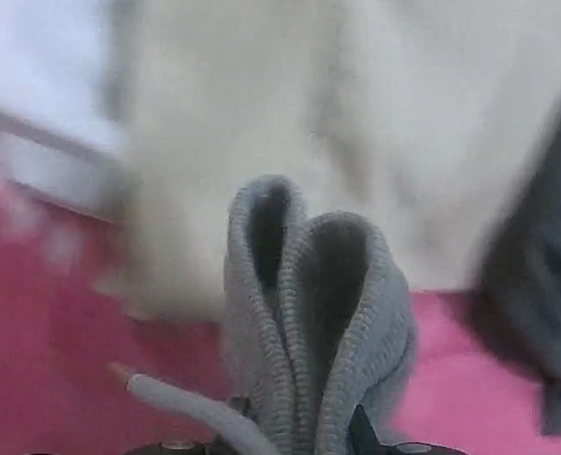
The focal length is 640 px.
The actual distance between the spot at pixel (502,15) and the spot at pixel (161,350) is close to 0.222m.
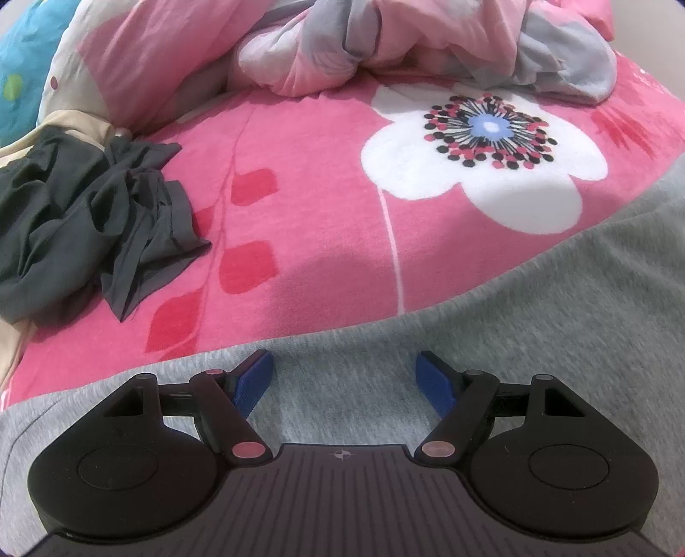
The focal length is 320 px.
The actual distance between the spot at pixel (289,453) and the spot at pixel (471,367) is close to 0.102m.
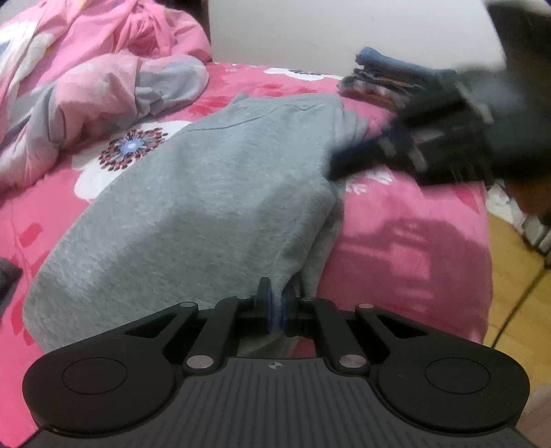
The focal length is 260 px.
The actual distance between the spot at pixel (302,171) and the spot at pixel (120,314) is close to 0.209m.
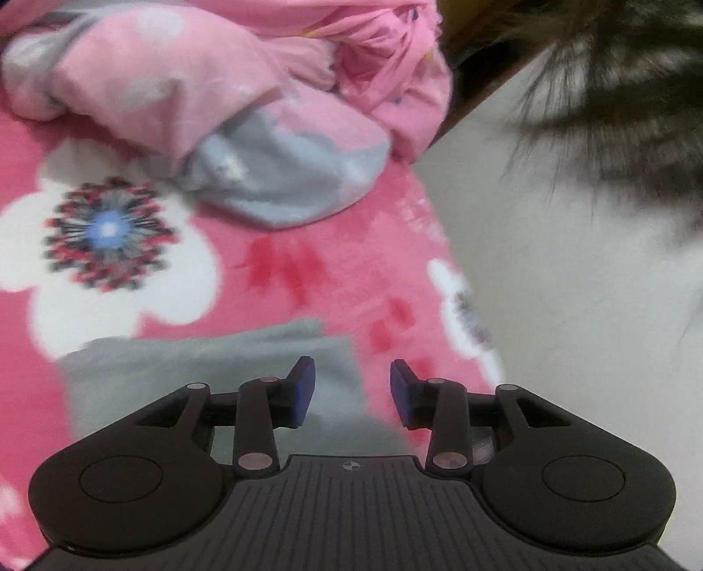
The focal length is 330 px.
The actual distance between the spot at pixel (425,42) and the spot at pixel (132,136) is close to 0.598m.
